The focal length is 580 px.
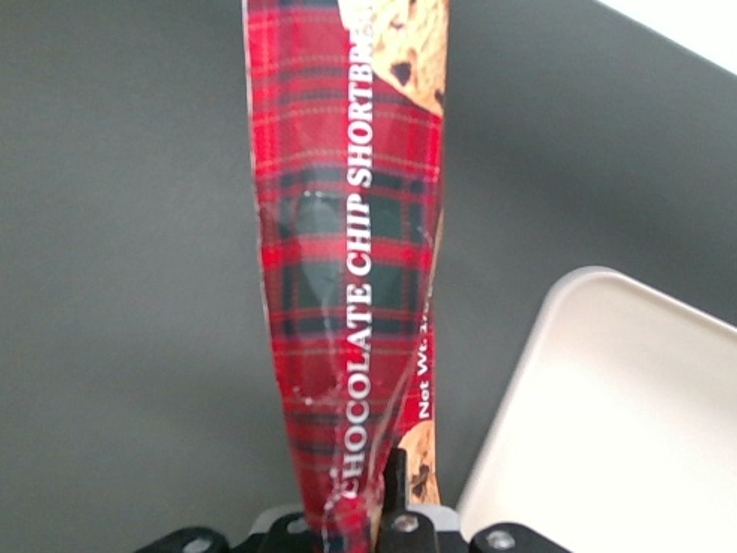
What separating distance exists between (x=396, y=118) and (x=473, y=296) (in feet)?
0.836

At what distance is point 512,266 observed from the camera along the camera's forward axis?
339 millimetres

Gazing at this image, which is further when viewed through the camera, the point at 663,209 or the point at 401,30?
the point at 663,209

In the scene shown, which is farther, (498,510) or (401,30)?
(498,510)

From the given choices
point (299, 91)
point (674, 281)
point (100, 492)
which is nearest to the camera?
point (299, 91)

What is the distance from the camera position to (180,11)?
338 millimetres

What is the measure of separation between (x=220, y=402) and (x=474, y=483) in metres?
0.152

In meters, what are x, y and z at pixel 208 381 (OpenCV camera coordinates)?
(-0.089, 0.059, 0.328)

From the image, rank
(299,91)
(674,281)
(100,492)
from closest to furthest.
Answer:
(299,91)
(100,492)
(674,281)

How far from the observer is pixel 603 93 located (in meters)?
0.348

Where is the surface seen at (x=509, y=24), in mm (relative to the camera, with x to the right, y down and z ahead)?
(85, -152, 347)

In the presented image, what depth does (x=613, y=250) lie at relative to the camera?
0.343 metres

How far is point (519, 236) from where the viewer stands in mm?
341

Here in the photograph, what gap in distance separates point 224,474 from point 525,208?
0.230 meters

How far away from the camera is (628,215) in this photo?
0.345 meters

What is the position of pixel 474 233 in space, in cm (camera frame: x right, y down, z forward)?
(6.3, -2.5, 33.9)

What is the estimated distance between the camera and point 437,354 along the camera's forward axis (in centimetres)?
33.5

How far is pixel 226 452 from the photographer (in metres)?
0.326

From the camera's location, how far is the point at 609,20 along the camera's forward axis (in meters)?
0.351

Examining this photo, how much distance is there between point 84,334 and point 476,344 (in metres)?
0.219

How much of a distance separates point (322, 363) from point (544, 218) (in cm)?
27.9

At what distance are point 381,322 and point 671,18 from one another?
0.362 meters

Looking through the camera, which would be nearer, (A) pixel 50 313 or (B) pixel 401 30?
(B) pixel 401 30
